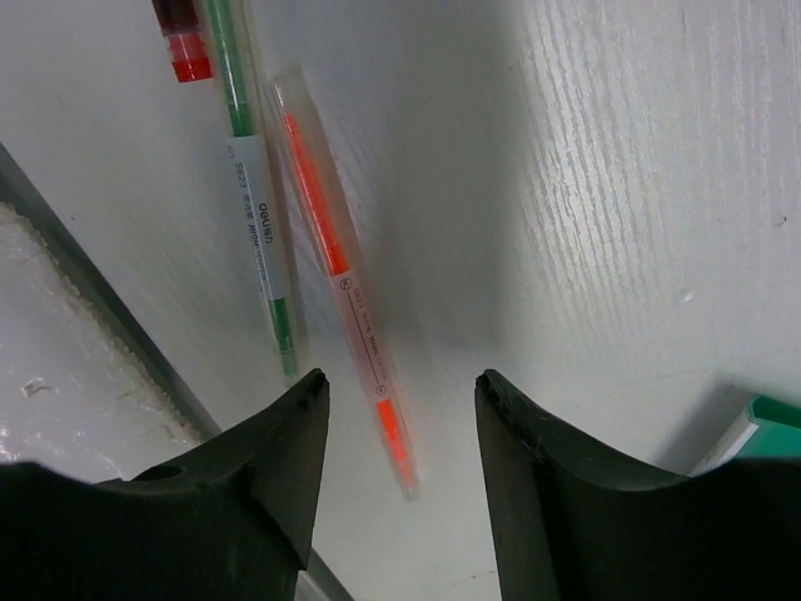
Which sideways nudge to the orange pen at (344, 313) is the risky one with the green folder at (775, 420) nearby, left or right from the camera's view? right
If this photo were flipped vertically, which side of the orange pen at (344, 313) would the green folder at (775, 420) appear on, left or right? right
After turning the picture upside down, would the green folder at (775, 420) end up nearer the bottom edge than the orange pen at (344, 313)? no
